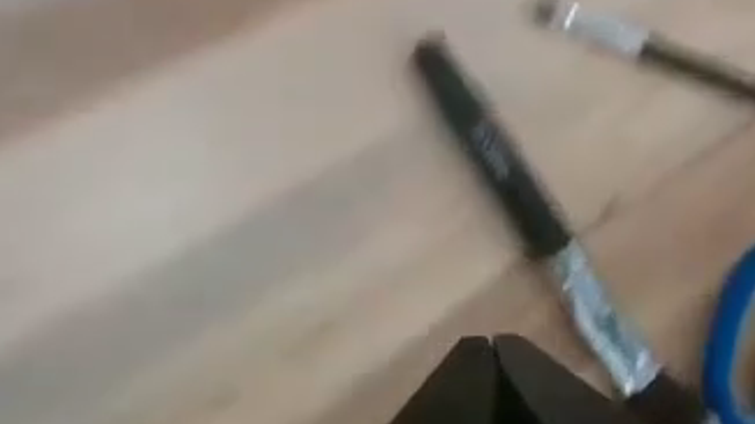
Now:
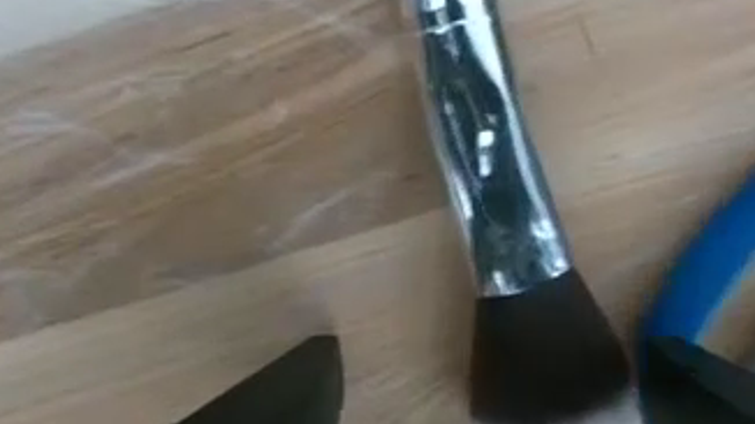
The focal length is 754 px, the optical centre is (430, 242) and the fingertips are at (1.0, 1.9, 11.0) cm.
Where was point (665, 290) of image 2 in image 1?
[706, 368]
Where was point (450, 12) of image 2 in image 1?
[570, 275]
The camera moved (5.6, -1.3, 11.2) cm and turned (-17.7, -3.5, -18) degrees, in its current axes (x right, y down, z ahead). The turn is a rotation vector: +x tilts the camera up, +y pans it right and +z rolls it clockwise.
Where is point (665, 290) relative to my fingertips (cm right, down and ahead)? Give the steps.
Same point in image 1: (706, 368)
Lens distortion: small
With the camera's turn undone = (706, 368) rotated by (17.7, 3.5, 18) degrees = (736, 224)
Shift in x = 736 − 665 = 71 px
Pixels from centre = 736 − 430 = 306 px
Depth = (focal length × move right − pixels from centre × move ahead) / shift = (754 × 5.6 − 306 × 11.2) / 71 = (4222.4 − 3427.2) / 71 = 795.2 / 71 = 11.2 cm
Right of the camera = (x − centre x) × depth / focal length = (665 − 430) × 11.2 / 754 = 3.5 cm
Down from the camera = (y − centre y) × depth / focal length = (290 − 242) × 11.2 / 754 = 0.7 cm
Offset = (right, down, depth) − fingertips = (3.5, 0.7, 11.2) − (1.0, 1.9, 11.0) = (2.5, -1.2, 0.2) cm
Between the fingers? maybe
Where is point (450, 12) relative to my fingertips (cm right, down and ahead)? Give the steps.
Same point in image 1: (570, 275)
Lens distortion: small
With the camera's turn undone = (570, 275) rotated by (17.7, 3.5, 18) degrees = (642, 92)
Shift in x = 642 − 450 = 192 px
Pixels from centre = 642 − 430 = 212 px
Depth = (focal length × move right − pixels from centre × move ahead) / shift = (754 × 5.6 − 212 × 11.2) / 192 = (4222.4 − 2374.4) / 192 = 1848 / 192 = 9.6 cm
Right of the camera = (x − centre x) × depth / focal length = (450 − 430) × 9.6 / 754 = 0.3 cm
Down from the camera = (y − centre y) × depth / focal length = (12 − 242) × 9.6 / 754 = -2.9 cm
Offset = (right, down, depth) − fingertips = (0.3, -2.9, 9.6) − (1.0, 1.9, 11.0) = (-0.7, -4.8, -1.4) cm
Between the fingers? no
